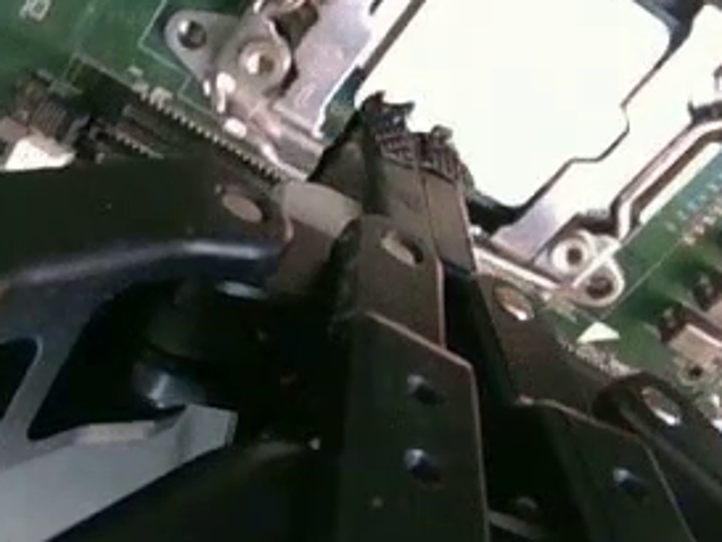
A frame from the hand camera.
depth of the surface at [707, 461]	4.4 inches
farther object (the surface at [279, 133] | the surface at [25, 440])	the surface at [279, 133]
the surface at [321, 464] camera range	3.3 inches
